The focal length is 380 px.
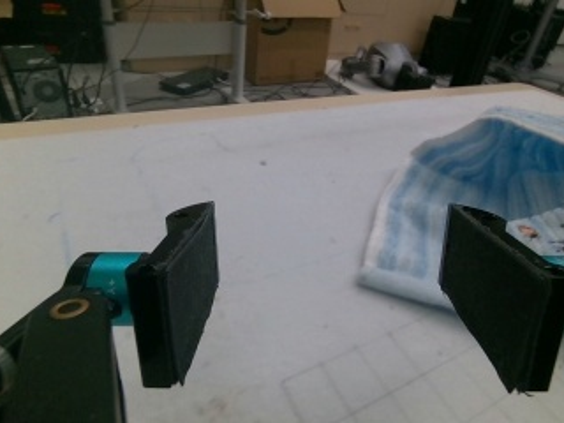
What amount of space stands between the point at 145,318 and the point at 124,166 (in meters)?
0.24

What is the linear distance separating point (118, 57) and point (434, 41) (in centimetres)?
222.4

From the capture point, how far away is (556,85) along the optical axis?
9.234ft

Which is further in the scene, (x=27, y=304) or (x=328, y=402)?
(x=27, y=304)

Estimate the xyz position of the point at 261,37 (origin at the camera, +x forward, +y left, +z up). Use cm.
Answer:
(221.3, 11.6, 100.5)

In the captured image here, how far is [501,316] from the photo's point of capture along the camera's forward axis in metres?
0.08

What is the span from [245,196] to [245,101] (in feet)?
6.03

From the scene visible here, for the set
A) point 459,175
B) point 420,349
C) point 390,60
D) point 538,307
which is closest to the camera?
point 538,307

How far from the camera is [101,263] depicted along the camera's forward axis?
80 millimetres

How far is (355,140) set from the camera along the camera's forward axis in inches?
14.32

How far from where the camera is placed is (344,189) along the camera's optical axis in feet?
0.95

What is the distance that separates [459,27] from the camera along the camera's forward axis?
2.69 m

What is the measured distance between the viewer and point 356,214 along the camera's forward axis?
0.870 feet

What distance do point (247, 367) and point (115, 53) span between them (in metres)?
1.76

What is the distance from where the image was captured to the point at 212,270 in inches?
3.83

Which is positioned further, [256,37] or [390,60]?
[390,60]

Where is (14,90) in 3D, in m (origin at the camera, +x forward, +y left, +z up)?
(1.337, 0.921, 0.417)
